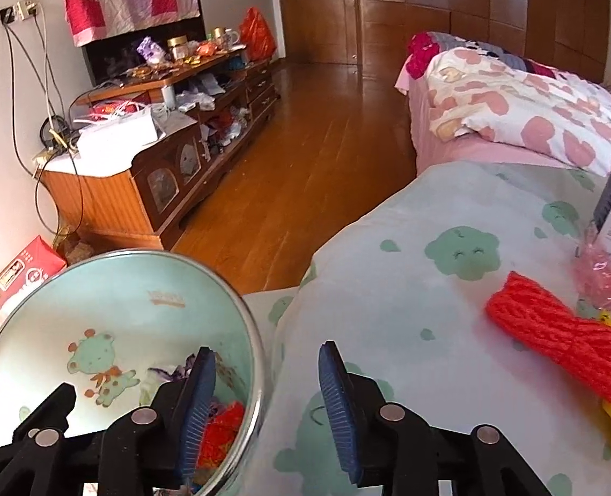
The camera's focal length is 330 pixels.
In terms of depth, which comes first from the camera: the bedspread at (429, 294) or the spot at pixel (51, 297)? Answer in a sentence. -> The bedspread at (429, 294) is closest.
